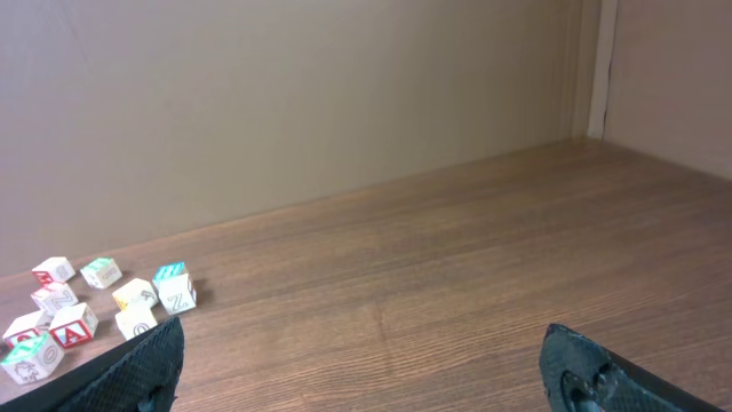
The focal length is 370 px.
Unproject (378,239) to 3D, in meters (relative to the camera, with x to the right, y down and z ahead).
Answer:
(0.020, 0.046, 0.487)

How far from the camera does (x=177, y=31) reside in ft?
1.65

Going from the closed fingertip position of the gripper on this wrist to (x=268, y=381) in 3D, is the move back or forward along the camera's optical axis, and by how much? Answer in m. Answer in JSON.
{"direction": "forward", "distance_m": 0.220}

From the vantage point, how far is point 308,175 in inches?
24.56

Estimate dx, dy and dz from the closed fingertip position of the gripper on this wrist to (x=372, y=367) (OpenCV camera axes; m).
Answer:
(0.008, 0.101, 0.214)

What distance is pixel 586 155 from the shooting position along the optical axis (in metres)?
0.62

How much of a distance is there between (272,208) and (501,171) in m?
0.39

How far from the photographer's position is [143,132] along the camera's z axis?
0.54m

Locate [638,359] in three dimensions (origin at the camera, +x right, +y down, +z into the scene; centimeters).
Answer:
(20.7, 11.6, 27.5)

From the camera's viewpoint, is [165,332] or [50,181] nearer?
[165,332]

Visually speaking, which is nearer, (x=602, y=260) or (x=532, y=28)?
(x=602, y=260)

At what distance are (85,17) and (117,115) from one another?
0.409 ft

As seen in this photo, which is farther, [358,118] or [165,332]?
[358,118]

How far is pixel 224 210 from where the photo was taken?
61.5cm

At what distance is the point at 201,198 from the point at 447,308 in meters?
0.43

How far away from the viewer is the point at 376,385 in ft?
0.96

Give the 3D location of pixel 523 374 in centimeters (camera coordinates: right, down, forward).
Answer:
(12.2, 12.9, 28.1)

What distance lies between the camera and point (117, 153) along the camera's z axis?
1.793ft

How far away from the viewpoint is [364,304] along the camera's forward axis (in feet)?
1.24

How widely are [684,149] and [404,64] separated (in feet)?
1.48

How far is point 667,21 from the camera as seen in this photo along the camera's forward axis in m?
0.56

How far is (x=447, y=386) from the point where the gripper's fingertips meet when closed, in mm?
224

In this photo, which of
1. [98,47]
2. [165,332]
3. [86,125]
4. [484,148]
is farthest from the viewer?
[484,148]

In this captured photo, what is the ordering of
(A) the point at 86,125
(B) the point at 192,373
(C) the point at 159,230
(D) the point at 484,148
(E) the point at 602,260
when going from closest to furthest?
(B) the point at 192,373, (E) the point at 602,260, (A) the point at 86,125, (C) the point at 159,230, (D) the point at 484,148

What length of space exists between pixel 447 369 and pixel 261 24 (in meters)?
0.49

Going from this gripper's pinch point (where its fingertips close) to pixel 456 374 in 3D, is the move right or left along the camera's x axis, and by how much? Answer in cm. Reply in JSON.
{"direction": "right", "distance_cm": 7.4}

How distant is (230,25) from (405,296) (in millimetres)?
434
